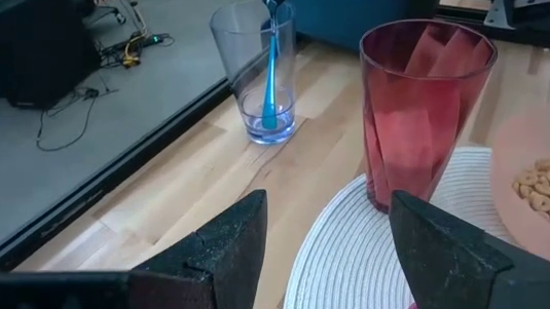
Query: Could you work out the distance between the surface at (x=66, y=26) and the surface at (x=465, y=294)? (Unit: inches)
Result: Somewhere around 103.8 inches.
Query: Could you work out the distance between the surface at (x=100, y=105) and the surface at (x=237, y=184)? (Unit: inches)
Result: Somewhere around 81.1 inches.
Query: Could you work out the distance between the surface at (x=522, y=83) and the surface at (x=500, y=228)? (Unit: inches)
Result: Somewhere around 10.4 inches.
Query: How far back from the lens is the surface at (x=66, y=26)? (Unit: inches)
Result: It's roughly 85.2 inches from the lens.
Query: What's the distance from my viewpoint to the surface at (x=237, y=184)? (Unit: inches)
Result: Roughly 14.3 inches.
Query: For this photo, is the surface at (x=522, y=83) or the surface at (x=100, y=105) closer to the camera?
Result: The nearer one is the surface at (x=522, y=83).
